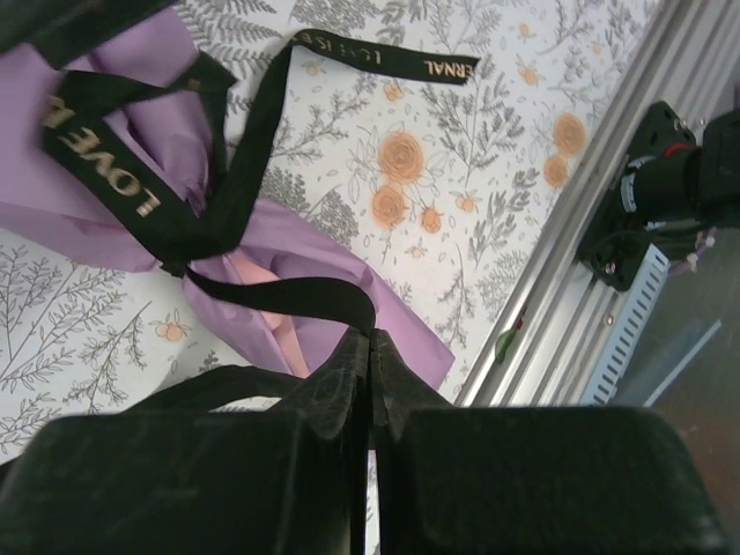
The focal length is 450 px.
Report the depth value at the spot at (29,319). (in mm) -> The spot at (29,319) appears at a camera distance of 269 millimetres.
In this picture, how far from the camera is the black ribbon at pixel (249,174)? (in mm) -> The range from the camera to the black ribbon at pixel (249,174) is 287 millimetres.
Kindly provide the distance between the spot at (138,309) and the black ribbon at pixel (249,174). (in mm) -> The segment joining the spot at (138,309) and the black ribbon at pixel (249,174) has a length of 113 millimetres.
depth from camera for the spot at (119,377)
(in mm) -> In this image, the depth of the spot at (119,377) is roughly 286 millimetres.
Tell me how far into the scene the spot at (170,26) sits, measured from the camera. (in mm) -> From the lens, the spot at (170,26) is about 244 millimetres away.
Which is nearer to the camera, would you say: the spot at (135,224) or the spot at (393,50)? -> Between the spot at (135,224) and the spot at (393,50), the lens is nearest to the spot at (135,224).
